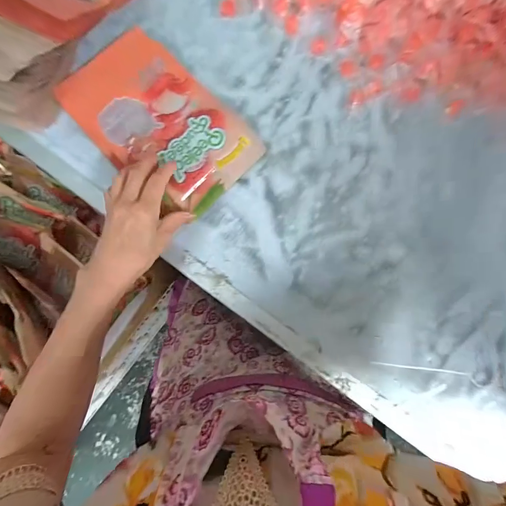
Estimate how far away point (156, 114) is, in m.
0.393
